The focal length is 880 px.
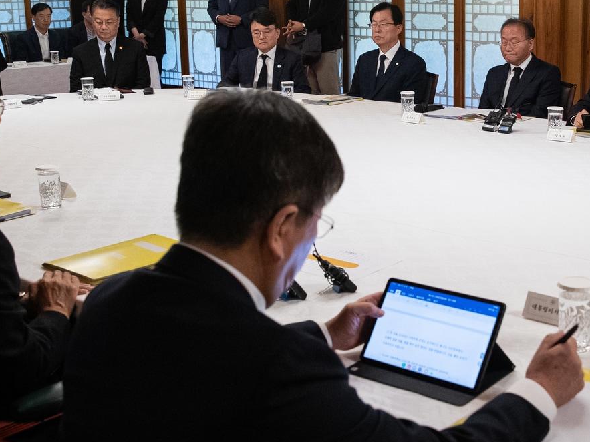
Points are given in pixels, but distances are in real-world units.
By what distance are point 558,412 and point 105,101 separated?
460 centimetres

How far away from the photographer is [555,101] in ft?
15.9

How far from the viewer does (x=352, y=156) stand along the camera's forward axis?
3646 millimetres

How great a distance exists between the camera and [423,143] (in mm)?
3926

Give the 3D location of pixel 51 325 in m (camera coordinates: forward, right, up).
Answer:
(1.88, -0.52, -0.22)

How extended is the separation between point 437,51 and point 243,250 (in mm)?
6786

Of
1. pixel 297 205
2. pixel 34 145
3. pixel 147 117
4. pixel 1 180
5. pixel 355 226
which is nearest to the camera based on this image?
pixel 297 205

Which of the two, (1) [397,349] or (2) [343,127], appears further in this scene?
(2) [343,127]

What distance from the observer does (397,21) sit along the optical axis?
18.3ft

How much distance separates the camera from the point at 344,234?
2529 millimetres

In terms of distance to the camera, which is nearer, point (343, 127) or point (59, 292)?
point (59, 292)

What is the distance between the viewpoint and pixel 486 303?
5.08ft

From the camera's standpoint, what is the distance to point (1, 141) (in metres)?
4.19

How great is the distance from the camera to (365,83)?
5687mm

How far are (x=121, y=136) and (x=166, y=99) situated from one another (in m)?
1.38

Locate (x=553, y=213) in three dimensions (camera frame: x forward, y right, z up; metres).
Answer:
(2.73, 0.80, 0.02)

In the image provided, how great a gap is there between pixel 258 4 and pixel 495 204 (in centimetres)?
566

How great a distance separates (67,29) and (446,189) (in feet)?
22.8

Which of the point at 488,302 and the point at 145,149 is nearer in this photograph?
the point at 488,302

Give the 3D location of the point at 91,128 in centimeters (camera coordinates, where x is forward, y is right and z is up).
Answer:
(452, -104, 47)

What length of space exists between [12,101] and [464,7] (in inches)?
151

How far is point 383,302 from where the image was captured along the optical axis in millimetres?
1654

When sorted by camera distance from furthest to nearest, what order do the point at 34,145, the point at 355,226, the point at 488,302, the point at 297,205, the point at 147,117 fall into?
1. the point at 147,117
2. the point at 34,145
3. the point at 355,226
4. the point at 488,302
5. the point at 297,205
